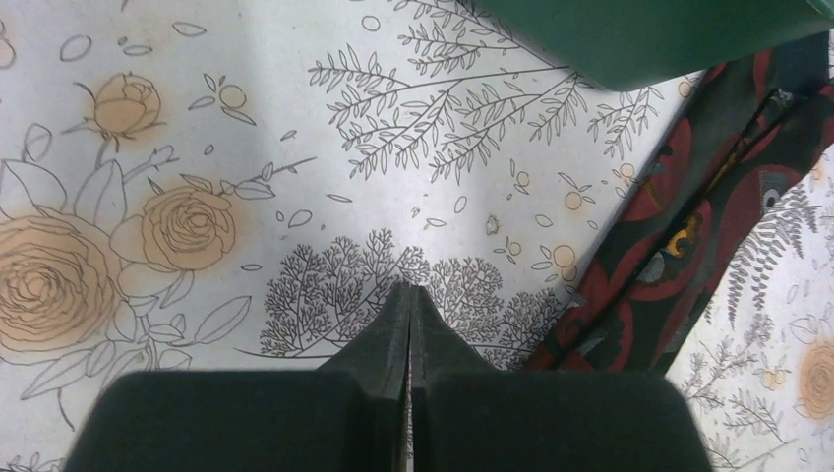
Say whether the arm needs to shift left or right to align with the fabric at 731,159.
right
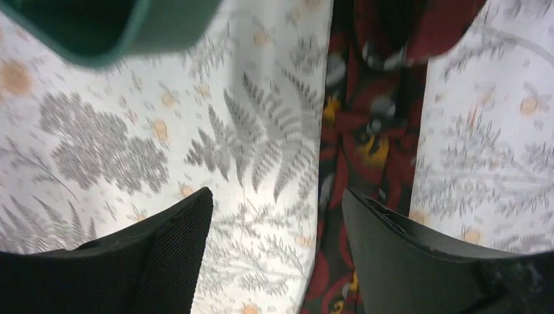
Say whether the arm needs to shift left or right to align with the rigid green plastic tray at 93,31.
left
